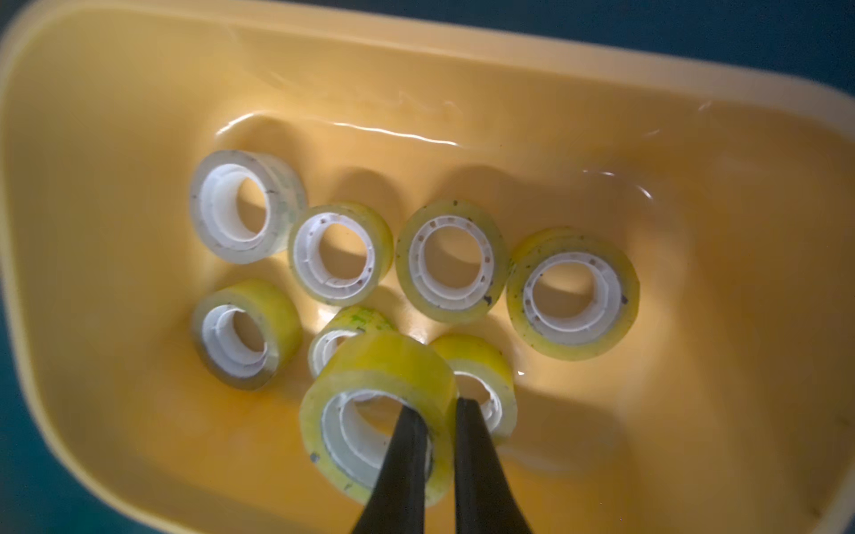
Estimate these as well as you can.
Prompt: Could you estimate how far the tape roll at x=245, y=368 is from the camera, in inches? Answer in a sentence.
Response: The tape roll at x=245, y=368 sits 5.8 in from the camera.

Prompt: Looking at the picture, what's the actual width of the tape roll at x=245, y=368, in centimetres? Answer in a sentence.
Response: A gripper closing on the tape roll at x=245, y=368 needs an opening of about 4.9 cm.

